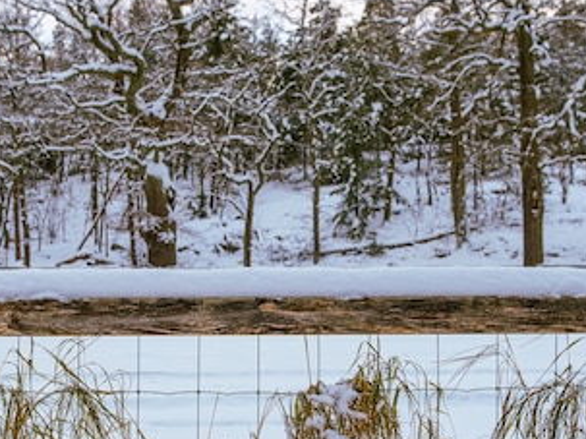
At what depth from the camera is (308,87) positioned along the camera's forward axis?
3278 cm

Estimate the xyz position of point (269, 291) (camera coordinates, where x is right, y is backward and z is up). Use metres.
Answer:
(-0.09, -2.97, -0.27)

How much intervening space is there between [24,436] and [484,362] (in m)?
6.87

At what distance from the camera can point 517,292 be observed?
120 inches

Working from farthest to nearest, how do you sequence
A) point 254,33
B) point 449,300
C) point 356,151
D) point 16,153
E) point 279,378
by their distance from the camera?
1. point 254,33
2. point 356,151
3. point 16,153
4. point 279,378
5. point 449,300

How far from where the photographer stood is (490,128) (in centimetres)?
3744

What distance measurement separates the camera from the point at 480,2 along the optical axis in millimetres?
19828

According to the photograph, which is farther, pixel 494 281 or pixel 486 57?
pixel 486 57

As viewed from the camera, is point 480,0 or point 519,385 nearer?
point 519,385

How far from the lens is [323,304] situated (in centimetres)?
296

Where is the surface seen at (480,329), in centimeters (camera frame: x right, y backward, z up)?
(71, -303, -42)

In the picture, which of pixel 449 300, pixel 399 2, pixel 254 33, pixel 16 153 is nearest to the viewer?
pixel 449 300

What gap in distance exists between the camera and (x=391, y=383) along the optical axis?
3164 millimetres

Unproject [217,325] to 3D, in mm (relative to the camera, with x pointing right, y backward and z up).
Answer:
(-284, -2931, -400)

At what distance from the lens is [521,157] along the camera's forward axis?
65.8ft

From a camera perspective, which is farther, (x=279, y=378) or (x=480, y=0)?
(x=480, y=0)

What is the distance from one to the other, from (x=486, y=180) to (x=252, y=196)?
19.2 meters

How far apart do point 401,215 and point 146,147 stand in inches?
720

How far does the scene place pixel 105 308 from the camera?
2.91 meters

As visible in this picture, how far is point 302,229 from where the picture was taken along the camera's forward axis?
35.8m

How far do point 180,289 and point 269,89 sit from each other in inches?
1039

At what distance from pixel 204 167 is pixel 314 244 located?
21.6 feet

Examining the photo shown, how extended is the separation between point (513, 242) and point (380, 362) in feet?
95.7
